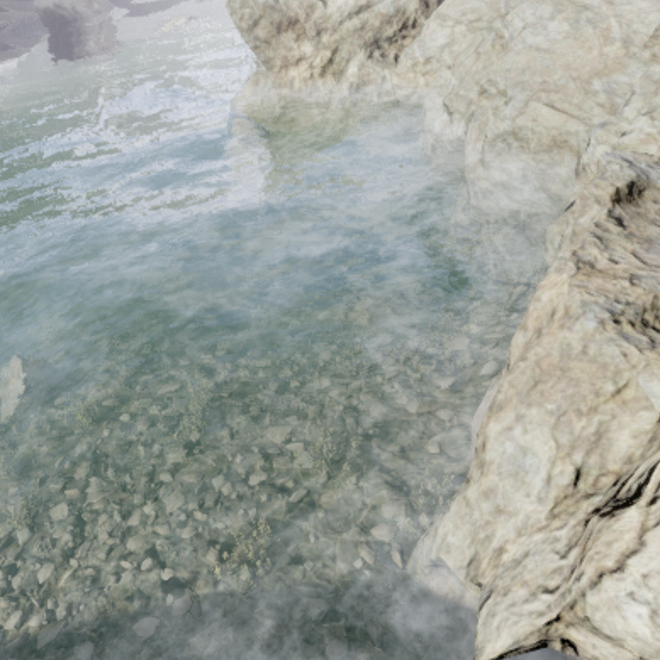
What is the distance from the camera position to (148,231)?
9.64 metres

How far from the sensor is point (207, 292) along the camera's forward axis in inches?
309

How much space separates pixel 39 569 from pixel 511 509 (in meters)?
3.41

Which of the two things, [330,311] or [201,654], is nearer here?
[201,654]

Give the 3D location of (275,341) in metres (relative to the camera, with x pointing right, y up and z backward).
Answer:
(-0.66, -0.14, -6.26)

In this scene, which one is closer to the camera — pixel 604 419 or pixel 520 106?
pixel 604 419

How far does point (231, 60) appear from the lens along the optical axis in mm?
21811

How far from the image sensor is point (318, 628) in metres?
3.26

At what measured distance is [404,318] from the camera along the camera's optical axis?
6.11 m

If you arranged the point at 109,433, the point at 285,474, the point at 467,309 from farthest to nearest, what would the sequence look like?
the point at 467,309 → the point at 109,433 → the point at 285,474

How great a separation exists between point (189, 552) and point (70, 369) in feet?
10.2

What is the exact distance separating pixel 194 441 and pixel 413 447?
1.92 m

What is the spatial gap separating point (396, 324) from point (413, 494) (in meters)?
2.45

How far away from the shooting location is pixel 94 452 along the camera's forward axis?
4821mm

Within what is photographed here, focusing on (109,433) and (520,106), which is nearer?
(109,433)

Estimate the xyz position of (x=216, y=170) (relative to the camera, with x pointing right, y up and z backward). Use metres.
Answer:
(-2.55, 3.50, -11.83)

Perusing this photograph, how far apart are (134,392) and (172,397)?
46cm

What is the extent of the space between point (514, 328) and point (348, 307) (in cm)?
185

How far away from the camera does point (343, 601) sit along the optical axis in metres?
3.38

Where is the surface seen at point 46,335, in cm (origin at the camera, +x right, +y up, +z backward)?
(-365, -7, -659)

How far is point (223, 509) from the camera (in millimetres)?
4108

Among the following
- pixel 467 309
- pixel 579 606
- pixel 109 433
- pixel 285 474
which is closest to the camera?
pixel 579 606

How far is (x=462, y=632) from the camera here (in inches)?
117
